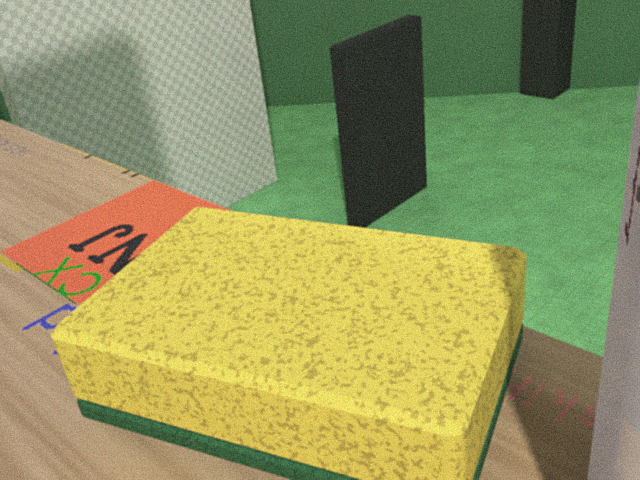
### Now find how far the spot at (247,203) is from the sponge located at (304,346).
around 151.3 cm

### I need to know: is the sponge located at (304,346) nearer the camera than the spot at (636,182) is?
nope

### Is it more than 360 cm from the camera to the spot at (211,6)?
nope

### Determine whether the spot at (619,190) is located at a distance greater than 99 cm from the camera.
yep

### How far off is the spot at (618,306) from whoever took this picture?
around 9.9 cm

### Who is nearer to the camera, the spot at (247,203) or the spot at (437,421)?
the spot at (437,421)

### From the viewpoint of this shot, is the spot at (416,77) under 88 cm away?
nope

